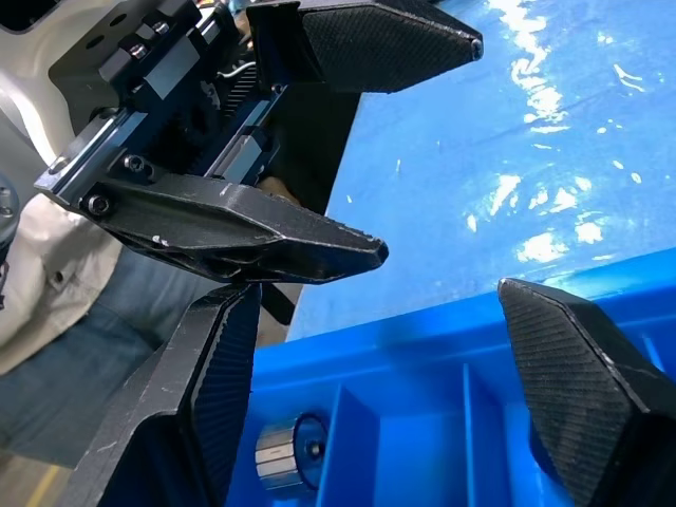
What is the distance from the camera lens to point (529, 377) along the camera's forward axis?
90mm

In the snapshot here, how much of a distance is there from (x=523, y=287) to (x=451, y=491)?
0.097 meters

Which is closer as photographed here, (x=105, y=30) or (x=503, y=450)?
(x=105, y=30)

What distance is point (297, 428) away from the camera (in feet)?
0.594

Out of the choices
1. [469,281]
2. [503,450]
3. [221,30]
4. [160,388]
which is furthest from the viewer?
[469,281]

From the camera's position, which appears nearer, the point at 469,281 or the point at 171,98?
the point at 171,98

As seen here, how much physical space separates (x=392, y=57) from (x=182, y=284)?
0.721 meters

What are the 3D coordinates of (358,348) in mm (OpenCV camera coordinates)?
(10, 37, 161)

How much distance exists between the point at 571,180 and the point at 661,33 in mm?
143

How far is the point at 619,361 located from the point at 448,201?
23.1 centimetres

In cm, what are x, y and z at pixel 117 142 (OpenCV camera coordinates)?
(-5.4, -2.8, 10.3)

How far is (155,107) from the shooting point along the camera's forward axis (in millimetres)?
110

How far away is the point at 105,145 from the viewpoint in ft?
0.333

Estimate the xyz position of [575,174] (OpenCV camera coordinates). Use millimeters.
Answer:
(143, -46, 241)

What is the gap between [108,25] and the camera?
110 mm

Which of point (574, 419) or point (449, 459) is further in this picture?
point (449, 459)

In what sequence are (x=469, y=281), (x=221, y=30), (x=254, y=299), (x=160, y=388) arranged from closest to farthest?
1. (x=160, y=388)
2. (x=254, y=299)
3. (x=221, y=30)
4. (x=469, y=281)

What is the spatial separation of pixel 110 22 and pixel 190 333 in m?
0.092

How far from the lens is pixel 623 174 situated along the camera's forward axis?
22.1 cm

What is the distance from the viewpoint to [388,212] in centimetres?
31.8

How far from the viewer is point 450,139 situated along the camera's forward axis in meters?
0.338

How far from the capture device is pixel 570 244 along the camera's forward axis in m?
0.212
